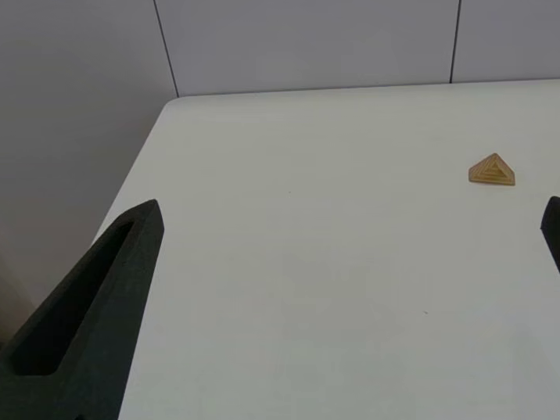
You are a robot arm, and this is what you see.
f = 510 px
What's the distance to point 475,179 from the camera position?
530 millimeters.

What's the distance to point 470,411 from the camera position?
328 millimeters.

What's the distance to point 94,132 from the camera position?
814 millimeters.

What's the distance to point 421,363 from the camera position?
362 millimeters.

What's the distance to point 457,313 from the camera position?
395 millimeters.

What's the distance to point 166,156 from the camera position?
623 millimeters.

